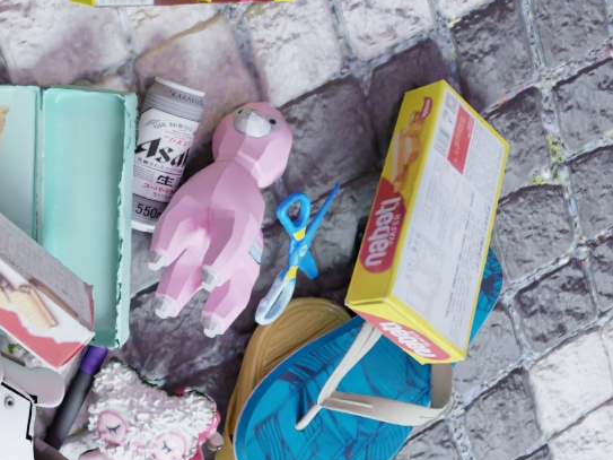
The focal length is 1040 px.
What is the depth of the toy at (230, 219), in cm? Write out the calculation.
Opposite edges: (265, 102), (206, 336)
Real span: about 17.5 cm
Apparent span = sqrt((265 - 206)^2 + (336 - 102)^2) = 241 px
Depth = focal length * real span / apparent span = 1040 * 17.5 / 241 = 75.5 cm
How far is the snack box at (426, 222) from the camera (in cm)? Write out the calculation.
Opposite edges: (467, 103), (399, 347)
Real span: about 19.3 cm
Apparent span = sqrt((467 - 399)^2 + (347 - 103)^2) = 253 px
Depth = focal length * real span / apparent span = 1040 * 19.3 / 253 = 79.3 cm
